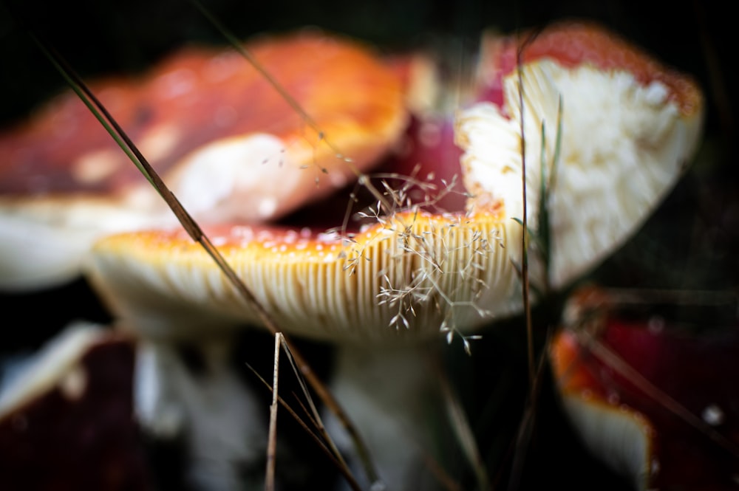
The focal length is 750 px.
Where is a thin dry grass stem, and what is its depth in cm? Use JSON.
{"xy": [200, 238], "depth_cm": 14.7}
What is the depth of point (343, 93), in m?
0.204
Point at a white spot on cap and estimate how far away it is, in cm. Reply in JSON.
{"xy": [95, 166], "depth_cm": 23.5}
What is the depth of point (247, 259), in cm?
15.4
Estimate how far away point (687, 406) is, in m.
0.193
